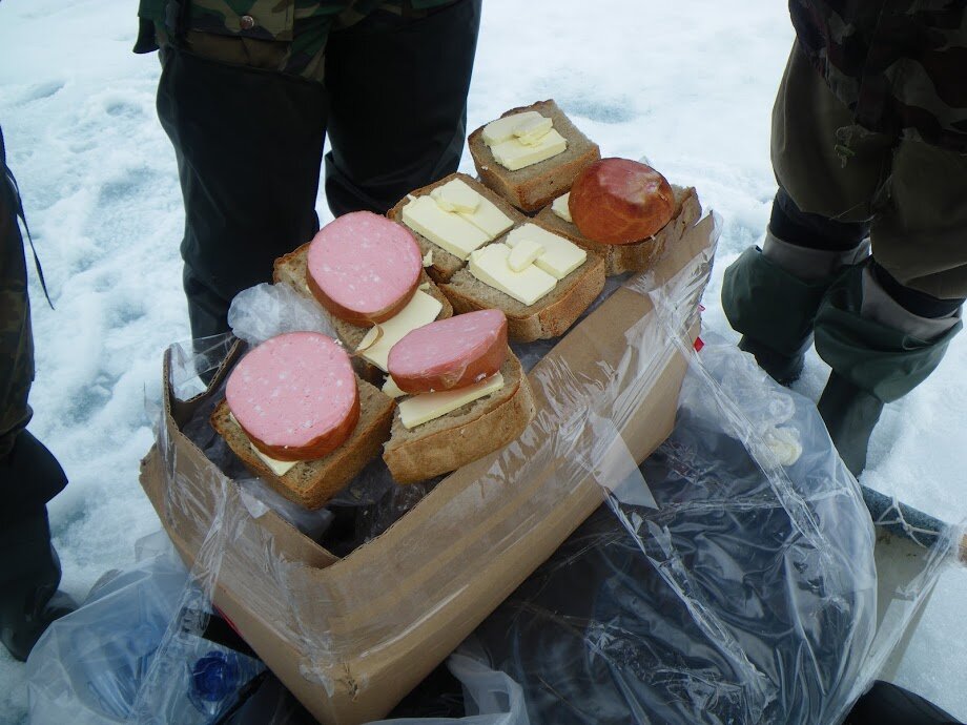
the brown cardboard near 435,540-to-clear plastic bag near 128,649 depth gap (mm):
149
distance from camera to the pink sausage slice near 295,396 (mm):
699
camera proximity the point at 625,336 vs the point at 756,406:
point at 625,336
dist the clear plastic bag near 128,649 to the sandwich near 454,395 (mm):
368
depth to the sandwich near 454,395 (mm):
699
